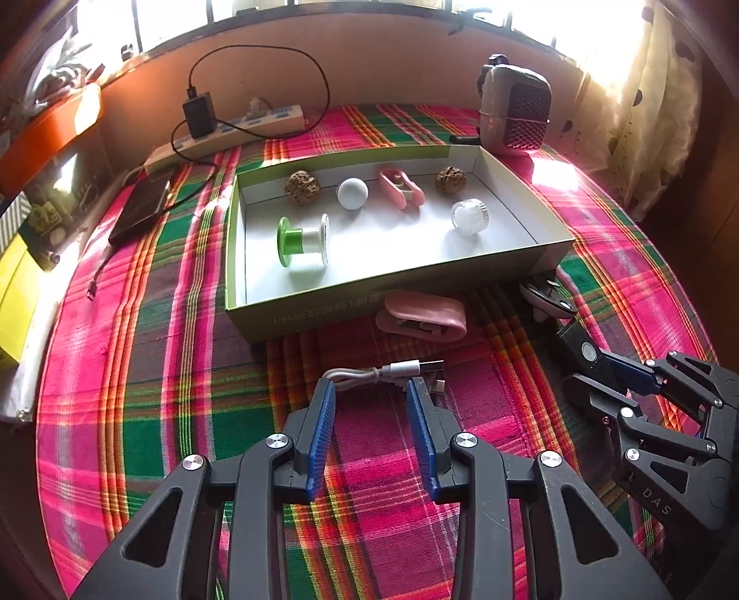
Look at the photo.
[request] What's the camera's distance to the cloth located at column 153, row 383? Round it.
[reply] 14 cm.
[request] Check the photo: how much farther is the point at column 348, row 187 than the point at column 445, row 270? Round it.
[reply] 5 cm.
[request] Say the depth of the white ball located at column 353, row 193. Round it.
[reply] 21 cm.
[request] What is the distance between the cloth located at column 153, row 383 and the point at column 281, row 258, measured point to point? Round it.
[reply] 12 cm.
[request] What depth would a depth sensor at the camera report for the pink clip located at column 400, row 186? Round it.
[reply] 23 cm.
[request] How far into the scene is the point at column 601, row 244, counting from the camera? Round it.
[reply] 23 cm.
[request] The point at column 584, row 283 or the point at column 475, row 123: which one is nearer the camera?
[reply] The point at column 584, row 283.
